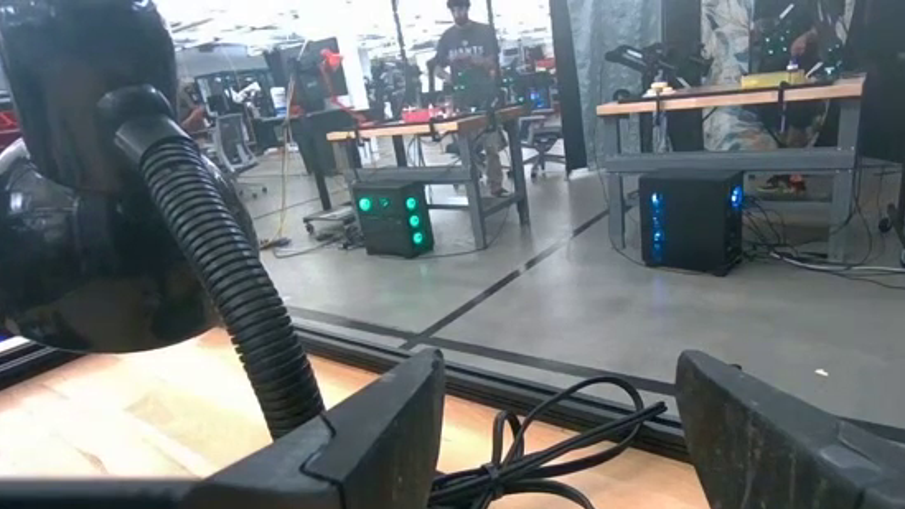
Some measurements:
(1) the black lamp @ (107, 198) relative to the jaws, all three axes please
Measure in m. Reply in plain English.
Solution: To land the fingertips on the black lamp @ (107, 198), translate the gripper 0.182 metres left, 0.017 metres up and 0.128 metres forward.
